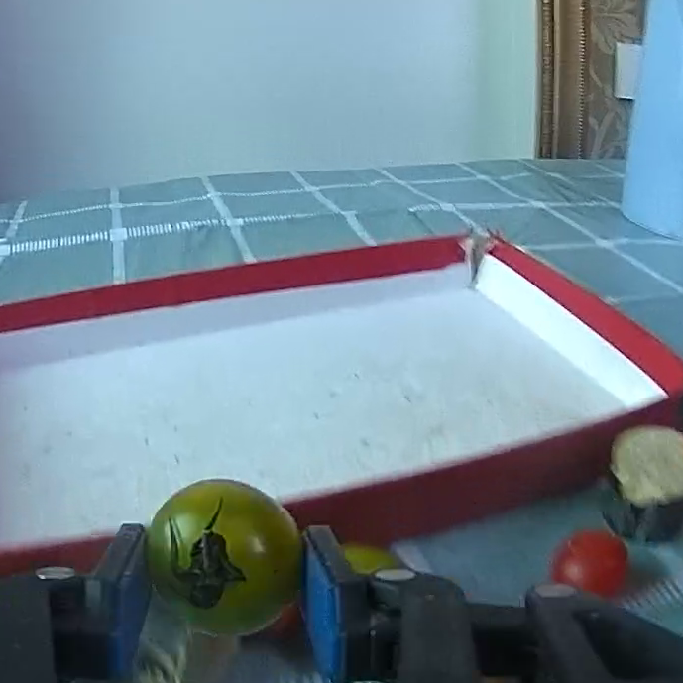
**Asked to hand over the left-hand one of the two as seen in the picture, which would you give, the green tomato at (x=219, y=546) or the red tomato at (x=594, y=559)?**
the green tomato

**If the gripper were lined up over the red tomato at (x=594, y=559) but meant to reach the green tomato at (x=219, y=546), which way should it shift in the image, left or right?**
left

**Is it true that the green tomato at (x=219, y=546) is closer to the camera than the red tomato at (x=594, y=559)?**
yes

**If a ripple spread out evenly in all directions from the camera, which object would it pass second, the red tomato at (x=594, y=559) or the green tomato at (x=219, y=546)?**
the red tomato

